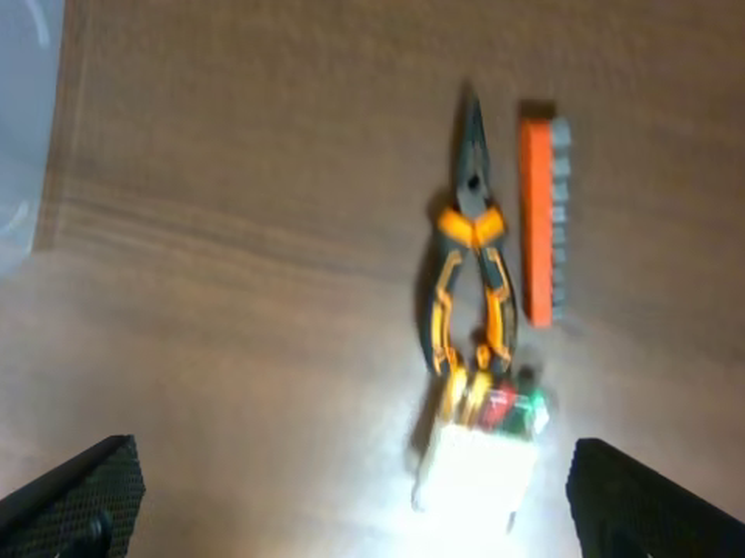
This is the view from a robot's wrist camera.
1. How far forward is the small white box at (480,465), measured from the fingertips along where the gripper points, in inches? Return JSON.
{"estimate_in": 6.9}
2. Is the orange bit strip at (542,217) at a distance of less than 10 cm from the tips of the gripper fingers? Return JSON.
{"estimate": false}
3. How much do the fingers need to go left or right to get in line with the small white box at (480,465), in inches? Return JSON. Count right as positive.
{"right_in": 3.3}
